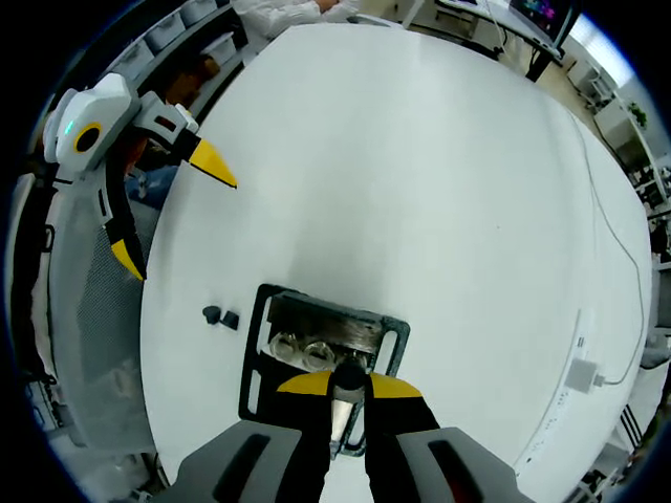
> Which is nearer to us in this shot, the point at (359,89) or the rubber stopper at (348,383)?
The rubber stopper at (348,383)
> Estimate the camera's range to the point at (417,369). Report lengths in m.
0.178 meters
> What distance separates the rubber stopper at (348,383) from the point at (384,156)? Report lengths in m.
0.197 meters
> What is the true 3D distance from the point at (417,369) to the point at (439,389)? Report lengths in m.
0.034 meters
> Estimate how far the point at (359,89) lies from the point at (354,108) in the physical scene. Report lengths in m.
0.038 meters
